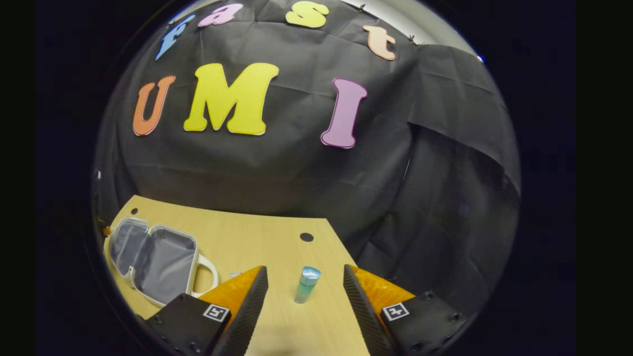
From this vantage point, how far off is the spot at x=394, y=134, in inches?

32.8 in

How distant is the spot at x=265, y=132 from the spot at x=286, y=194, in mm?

306 mm

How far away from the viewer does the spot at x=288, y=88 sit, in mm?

634 mm

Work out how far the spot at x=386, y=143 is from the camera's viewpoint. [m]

0.834 m

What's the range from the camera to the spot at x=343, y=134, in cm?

74.4 cm

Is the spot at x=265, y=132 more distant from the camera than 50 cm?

Yes

